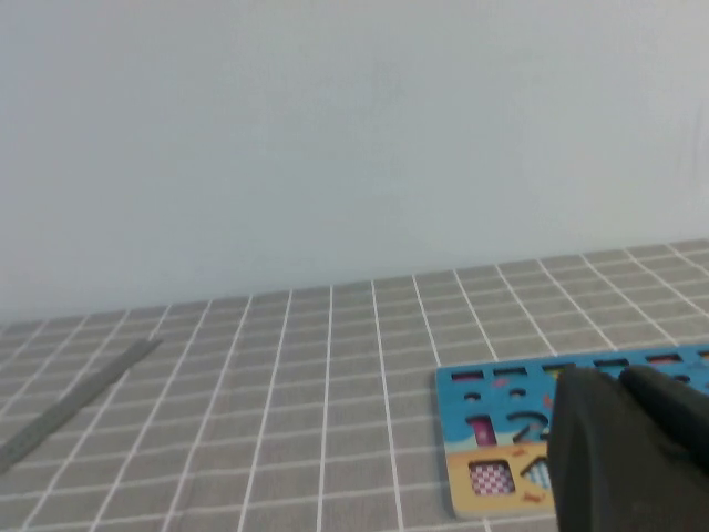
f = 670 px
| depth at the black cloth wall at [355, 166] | No black cloth wall in view |
| the plain pale wall at [331, 133] depth | 0.727 m |
